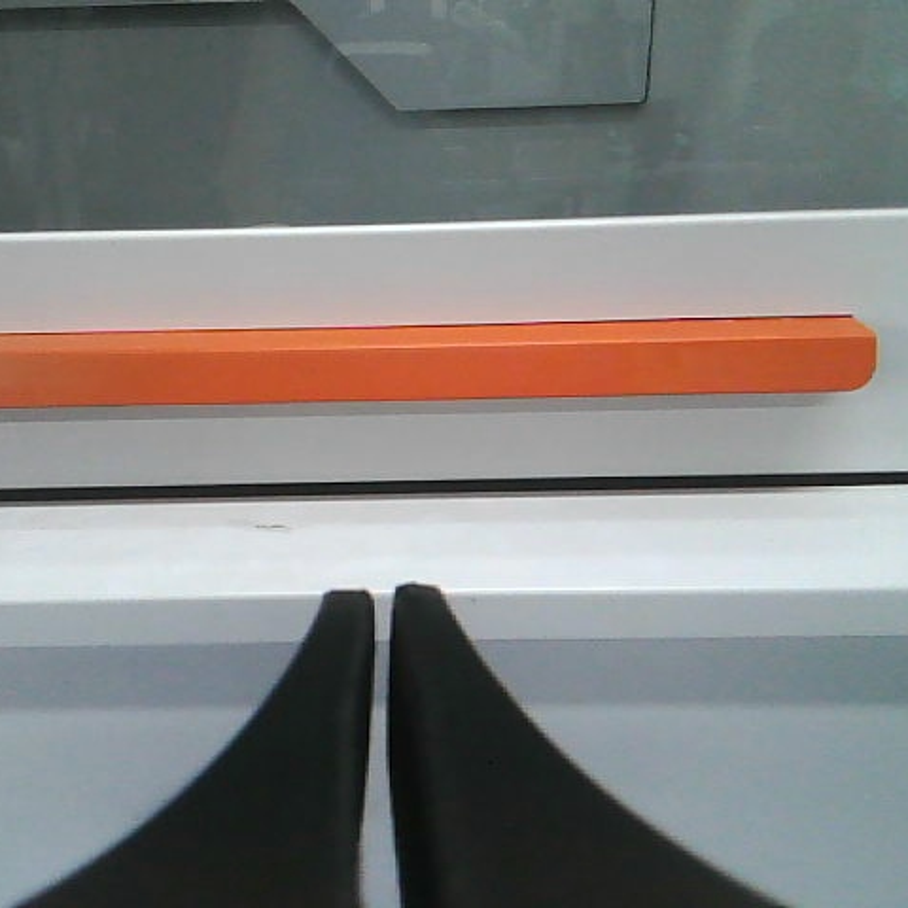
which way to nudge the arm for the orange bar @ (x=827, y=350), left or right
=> Right
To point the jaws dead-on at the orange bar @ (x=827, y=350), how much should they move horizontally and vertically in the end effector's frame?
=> Right 0.159 m, down 0.024 m
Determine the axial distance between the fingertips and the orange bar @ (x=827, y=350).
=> 0.218 m
